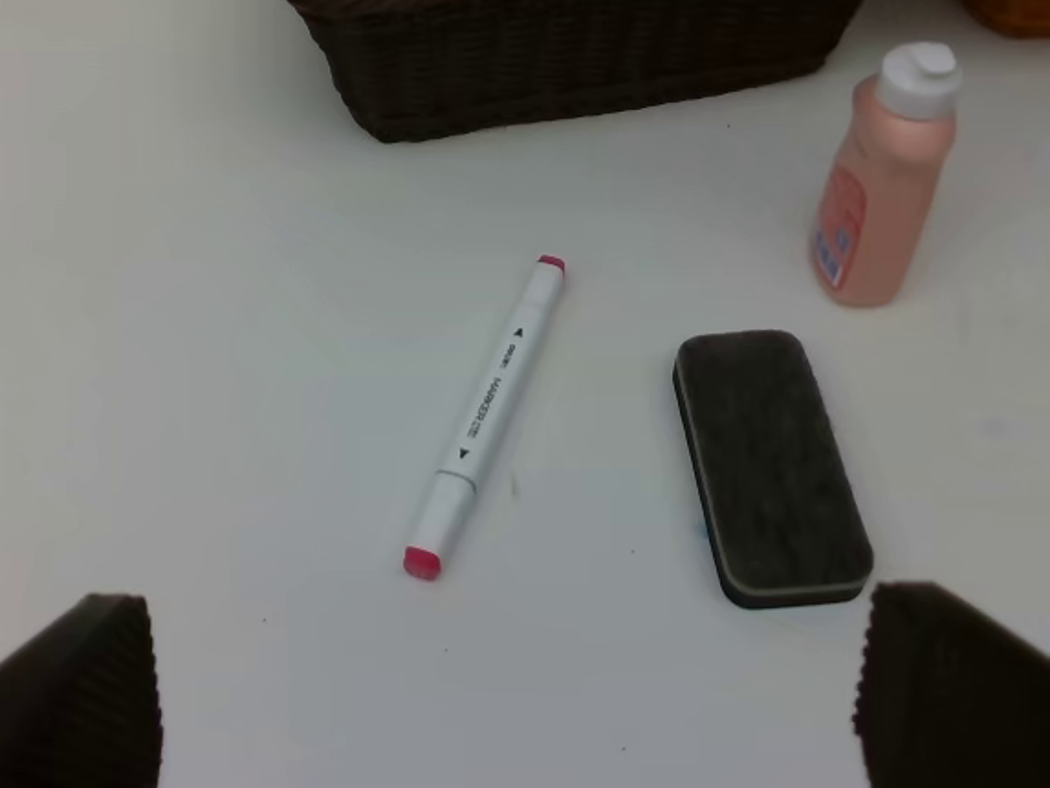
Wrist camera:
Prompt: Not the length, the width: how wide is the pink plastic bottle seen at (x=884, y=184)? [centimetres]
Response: 3.9 centimetres

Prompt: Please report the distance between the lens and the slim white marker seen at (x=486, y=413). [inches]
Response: 17.7 inches

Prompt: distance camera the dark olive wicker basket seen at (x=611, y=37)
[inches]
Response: 20.2 inches

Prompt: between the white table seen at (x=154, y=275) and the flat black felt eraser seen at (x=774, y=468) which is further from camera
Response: The white table

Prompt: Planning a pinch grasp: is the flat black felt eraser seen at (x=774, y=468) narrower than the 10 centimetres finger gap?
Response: Yep

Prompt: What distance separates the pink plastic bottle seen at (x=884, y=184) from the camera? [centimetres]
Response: 42.9 centimetres

